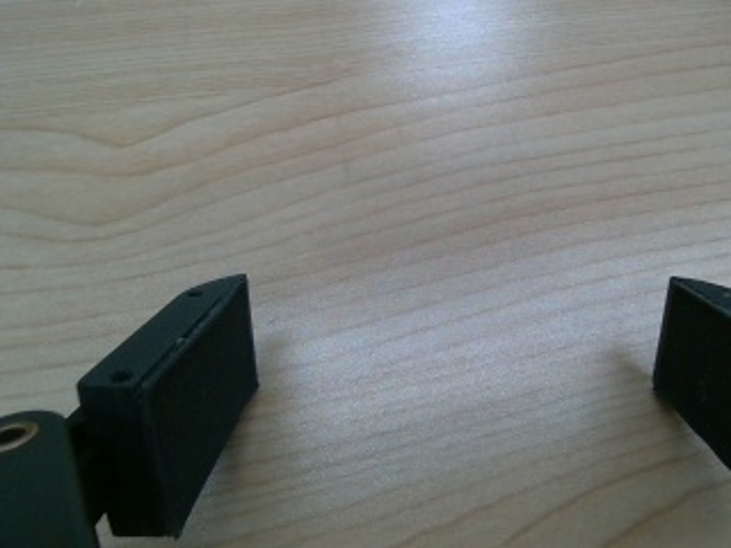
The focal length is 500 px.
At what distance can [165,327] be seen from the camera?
76 millimetres

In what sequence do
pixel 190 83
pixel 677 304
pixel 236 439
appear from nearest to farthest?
1. pixel 677 304
2. pixel 236 439
3. pixel 190 83

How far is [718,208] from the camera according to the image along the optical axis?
0.383ft

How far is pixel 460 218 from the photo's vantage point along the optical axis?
0.399 feet

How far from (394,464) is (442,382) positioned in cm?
1.9

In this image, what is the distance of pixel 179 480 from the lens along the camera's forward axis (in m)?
0.070

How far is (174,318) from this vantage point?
0.078 m

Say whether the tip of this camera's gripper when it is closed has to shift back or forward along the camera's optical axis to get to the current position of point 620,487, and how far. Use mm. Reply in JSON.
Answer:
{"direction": "back", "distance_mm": 22}

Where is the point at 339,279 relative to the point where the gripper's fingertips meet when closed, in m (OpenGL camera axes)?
(-0.026, 0.006, -0.004)

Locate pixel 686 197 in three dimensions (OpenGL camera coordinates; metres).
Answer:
(0.082, 0.020, -0.119)

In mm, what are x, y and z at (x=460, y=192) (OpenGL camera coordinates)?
(24, 21, -125)

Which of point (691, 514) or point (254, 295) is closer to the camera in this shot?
point (691, 514)

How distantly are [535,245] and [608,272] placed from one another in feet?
0.059

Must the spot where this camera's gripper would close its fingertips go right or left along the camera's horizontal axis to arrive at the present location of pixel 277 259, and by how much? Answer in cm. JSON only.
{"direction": "left", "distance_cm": 4.1}

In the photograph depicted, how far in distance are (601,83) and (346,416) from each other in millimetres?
118

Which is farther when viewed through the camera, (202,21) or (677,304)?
(202,21)

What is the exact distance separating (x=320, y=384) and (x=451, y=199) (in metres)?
0.055

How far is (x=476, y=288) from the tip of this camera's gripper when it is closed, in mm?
7

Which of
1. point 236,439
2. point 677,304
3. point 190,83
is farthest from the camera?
point 190,83

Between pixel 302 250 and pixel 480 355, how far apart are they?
0.049 meters

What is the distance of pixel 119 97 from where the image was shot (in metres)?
0.149

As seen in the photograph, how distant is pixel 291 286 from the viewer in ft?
0.383

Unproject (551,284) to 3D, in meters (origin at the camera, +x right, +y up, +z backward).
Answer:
(0.043, -0.002, -0.111)

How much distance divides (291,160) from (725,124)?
120 mm

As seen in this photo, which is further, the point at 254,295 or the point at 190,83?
the point at 190,83

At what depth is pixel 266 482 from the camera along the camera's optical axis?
0.320 feet

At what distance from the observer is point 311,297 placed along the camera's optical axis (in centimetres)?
11.5
